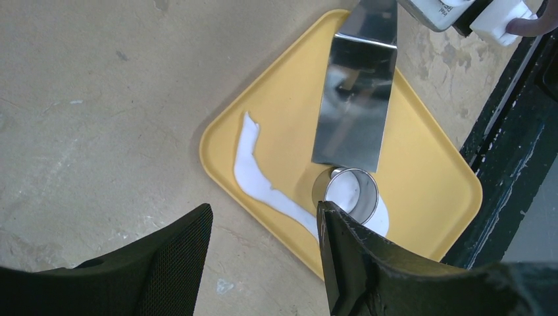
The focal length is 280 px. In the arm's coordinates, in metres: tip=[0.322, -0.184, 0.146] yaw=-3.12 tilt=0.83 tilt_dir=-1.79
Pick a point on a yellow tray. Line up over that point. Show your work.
Yellow tray: pixel (429, 184)
Where the gripper would land: (240, 179)
Gap right in the image ≈ 0.233 m
Gap up in the image ≈ -0.014 m
Image right, in the arm's axes = (cos(yaw), sin(yaw)) = (cos(-3.12), sin(-3.12)) = (-1.000, -0.022)
Image up, in the arm's axes = (-sin(yaw), cos(yaw)) = (0.022, -1.000)
Move = gap right · image right + gap up · image up = 0.233 · (-1.000, -0.022) + (-0.014) · (0.022, -1.000) = (-0.233, 0.009) m
New position = tip + move = (0.322, -0.184) + (-0.233, 0.009) = (0.089, -0.175) m
Length of the move = √((-0.233)² + 0.009²) = 0.233 m
Lined up to begin with (within 0.02 m)? 0.233 ≥ 0.02, so no
